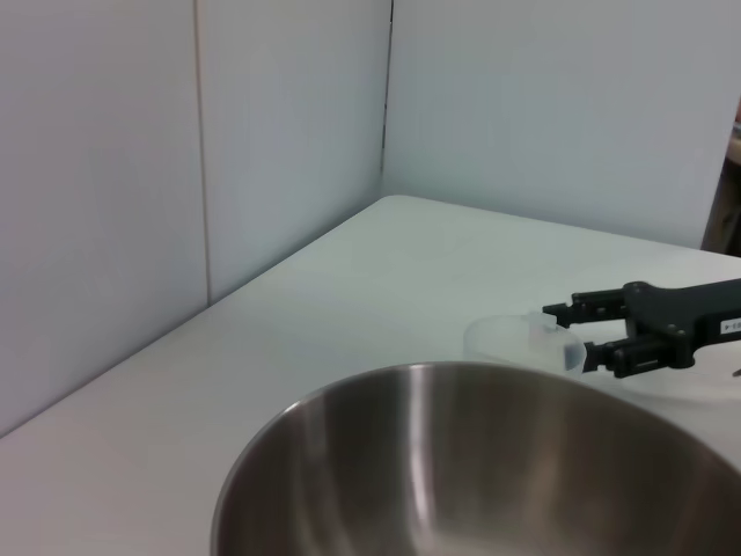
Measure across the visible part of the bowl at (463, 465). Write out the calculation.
True size ≈ 21.0 cm
Edge pixels: (239, 459), (724, 459)
Apparent size = 724 − 239 = 485 px
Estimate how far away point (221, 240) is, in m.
0.609
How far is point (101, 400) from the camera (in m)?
0.479
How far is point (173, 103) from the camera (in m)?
0.515
